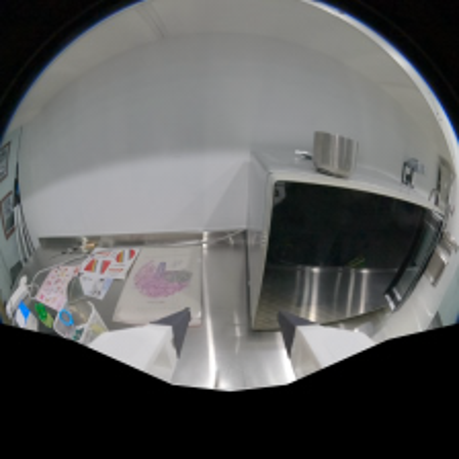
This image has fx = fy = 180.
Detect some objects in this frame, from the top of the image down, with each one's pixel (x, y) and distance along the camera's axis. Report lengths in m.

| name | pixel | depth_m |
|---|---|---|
| metal pot | [335, 154] | 0.166 |
| microwave oven | [322, 248] | 0.199 |

